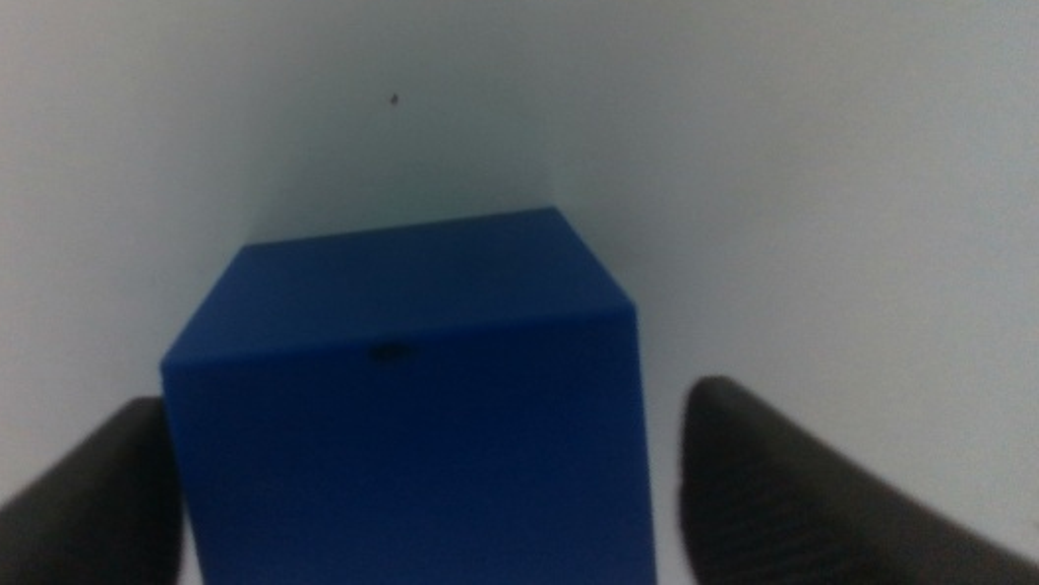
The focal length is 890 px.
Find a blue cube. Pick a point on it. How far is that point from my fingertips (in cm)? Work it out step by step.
Where the fingertips would meet: at (438, 463), depth ≈ 11.9 cm
Blue cube: at (402, 367), depth ≈ 10.0 cm
Forward = object depth - fingertip depth = 10.0 - 11.9 = -1.9 cm
Right of the fingertips ≈ -0.5 cm
Down from the fingertips ≈ -1.6 cm
Straight-line distance = √(forward² + right² + down²) = √((-1.9)² + (-0.5)² + (-1.6)²) = 2.5 cm
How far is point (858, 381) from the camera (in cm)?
15.3
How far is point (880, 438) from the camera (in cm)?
15.5
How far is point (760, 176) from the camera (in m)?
0.145
